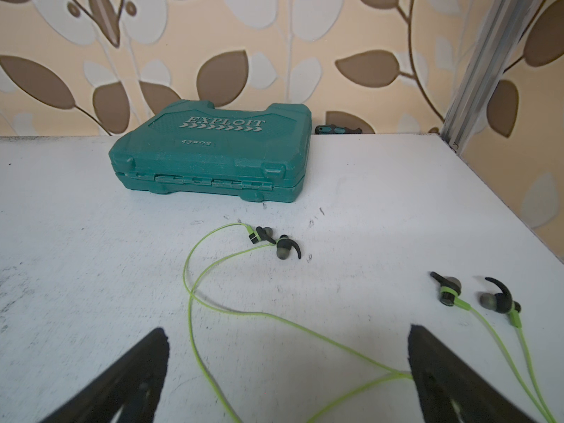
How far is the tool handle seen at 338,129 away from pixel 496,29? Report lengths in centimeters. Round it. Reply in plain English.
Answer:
As the crow flies, the tool handle seen at 338,129 to pixel 496,29 is 25cm.
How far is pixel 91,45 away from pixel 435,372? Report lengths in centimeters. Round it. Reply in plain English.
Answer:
As the crow flies, pixel 91,45 to pixel 435,372 is 57cm.
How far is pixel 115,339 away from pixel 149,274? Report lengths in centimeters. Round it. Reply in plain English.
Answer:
As the crow flies, pixel 115,339 to pixel 149,274 is 6cm.
